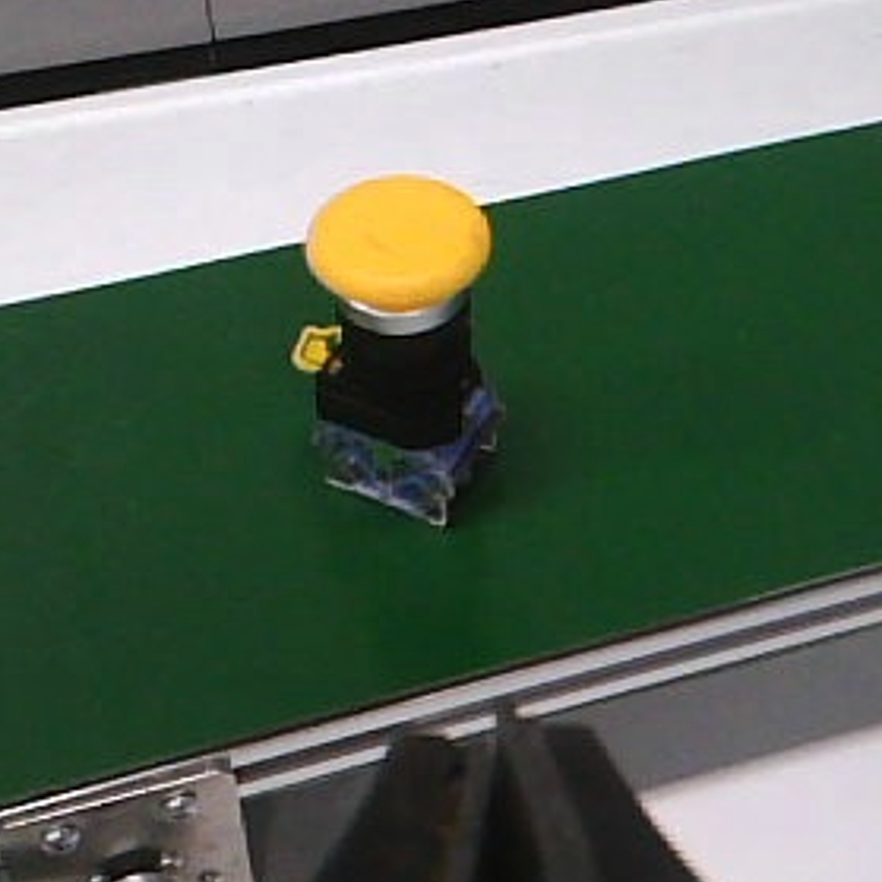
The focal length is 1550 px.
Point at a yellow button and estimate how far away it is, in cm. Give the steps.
Location: (399, 245)
Edges: (308, 245), (488, 245)
Size in the image = 488 - 308 = 180 px
True size ≈ 3.6 cm
Depth = focal length × true size / size in the image = 1550 × 3.6 / 180 = 31.0 cm
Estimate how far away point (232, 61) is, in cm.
59.7
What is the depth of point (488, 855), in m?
0.109
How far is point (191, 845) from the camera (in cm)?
33.4
